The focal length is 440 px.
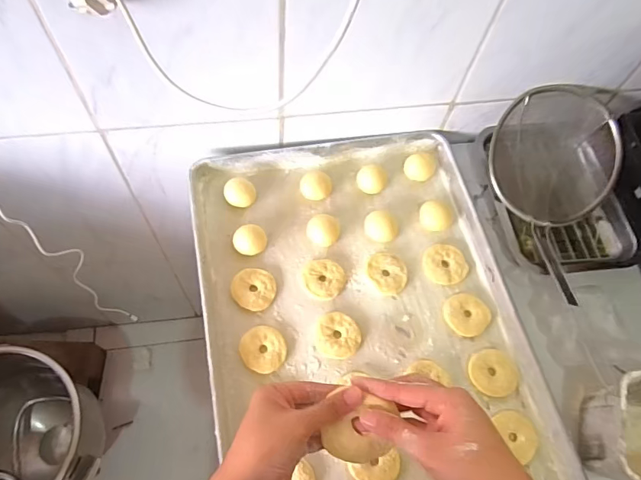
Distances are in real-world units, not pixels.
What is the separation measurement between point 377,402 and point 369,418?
0.017m

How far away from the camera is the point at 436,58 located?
0.605 metres

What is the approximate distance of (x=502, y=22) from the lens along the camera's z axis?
1.893 ft

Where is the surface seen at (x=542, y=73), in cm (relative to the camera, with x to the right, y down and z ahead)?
(30.4, -22.5, 66.3)

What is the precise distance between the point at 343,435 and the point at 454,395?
0.094 meters

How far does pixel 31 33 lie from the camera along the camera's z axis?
0.464 metres

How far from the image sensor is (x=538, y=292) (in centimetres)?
61.5

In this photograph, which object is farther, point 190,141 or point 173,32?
point 190,141

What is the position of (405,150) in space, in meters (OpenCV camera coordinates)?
(0.131, -0.137, 0.726)

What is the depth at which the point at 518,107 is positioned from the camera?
673 millimetres

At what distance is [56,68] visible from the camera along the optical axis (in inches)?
19.76

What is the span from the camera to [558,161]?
726mm

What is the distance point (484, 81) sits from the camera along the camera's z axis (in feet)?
2.156

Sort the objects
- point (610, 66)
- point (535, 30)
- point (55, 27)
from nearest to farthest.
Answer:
point (55, 27), point (535, 30), point (610, 66)

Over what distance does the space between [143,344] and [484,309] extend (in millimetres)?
980

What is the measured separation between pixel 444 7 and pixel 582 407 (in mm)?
508

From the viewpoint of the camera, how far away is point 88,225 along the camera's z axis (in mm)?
769

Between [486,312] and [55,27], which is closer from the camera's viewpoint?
[55,27]

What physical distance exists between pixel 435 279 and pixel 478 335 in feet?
0.306

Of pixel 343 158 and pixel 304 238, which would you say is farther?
pixel 343 158

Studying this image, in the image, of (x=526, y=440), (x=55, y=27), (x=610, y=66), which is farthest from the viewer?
(x=610, y=66)

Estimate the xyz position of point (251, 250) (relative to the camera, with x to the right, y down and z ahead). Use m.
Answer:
(-0.098, 0.017, 0.605)

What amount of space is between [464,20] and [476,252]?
29.3 centimetres
